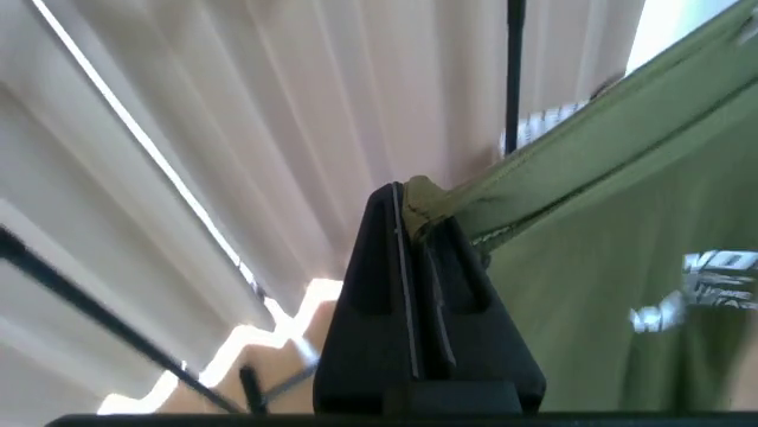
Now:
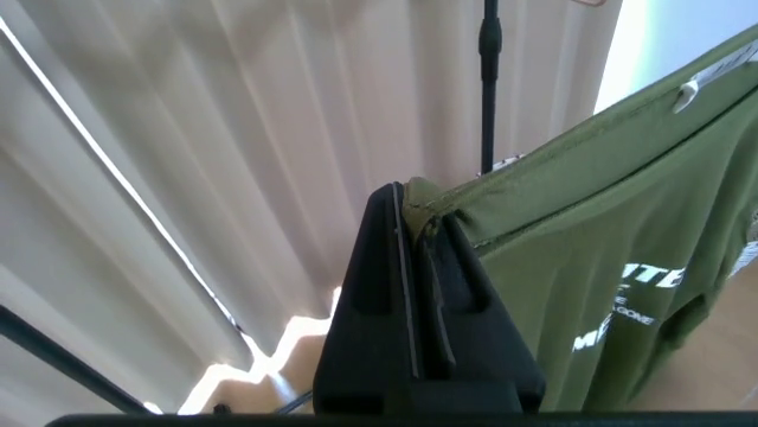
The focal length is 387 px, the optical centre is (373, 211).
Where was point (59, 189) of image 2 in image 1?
[84, 149]
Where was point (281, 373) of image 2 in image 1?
[303, 336]
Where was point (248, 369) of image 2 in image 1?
[271, 330]
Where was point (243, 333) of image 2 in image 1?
[265, 297]
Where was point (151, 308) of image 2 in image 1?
[176, 270]
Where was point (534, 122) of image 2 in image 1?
[561, 84]
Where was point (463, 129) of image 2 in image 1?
[486, 91]
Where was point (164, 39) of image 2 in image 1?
out of view
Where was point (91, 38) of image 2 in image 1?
out of view
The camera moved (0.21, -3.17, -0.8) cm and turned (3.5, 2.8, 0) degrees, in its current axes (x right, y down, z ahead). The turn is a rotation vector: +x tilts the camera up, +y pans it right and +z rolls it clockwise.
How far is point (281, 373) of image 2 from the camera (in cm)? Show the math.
In image 1: (303, 336)
Lens distortion: small
With the camera's turn undone = (303, 336) rotated by (-3.5, -2.8, 0) degrees = (281, 364)
Shift in y = 364 − 373 = -9 px, too small to triangulate
Depth ≈ 108.7 cm
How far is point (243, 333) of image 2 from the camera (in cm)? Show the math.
In image 1: (265, 297)
Lens distortion: small
With the camera's turn undone = (265, 297) rotated by (-3.5, -2.8, 0) degrees = (242, 324)
Shift in y = 324 − 333 = -9 px, too small to triangulate
Depth ≈ 102.9 cm
